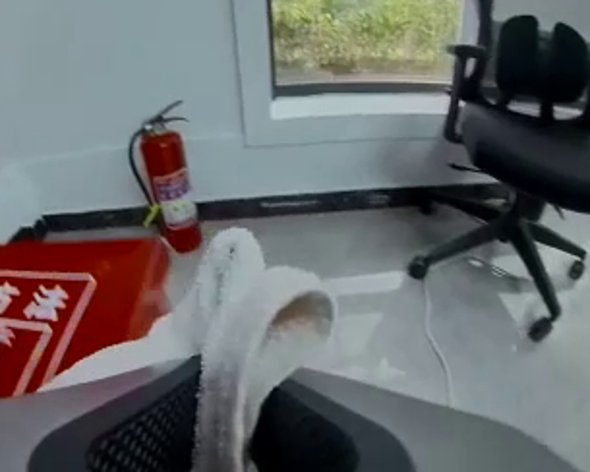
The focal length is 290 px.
In terms of distance from the camera, by what margin does the surface at 287,89 exceed the surface at 364,115?
The surface at 287,89 is 18.0 cm farther back.
Find the depth of the surface at 144,229.
Close to 105.1 cm.
how far between the surface at 144,229 and the surface at 380,89
It's about 113.6 cm.
Estimate the camera's range to the surface at 82,206.
That's 97.4 cm.
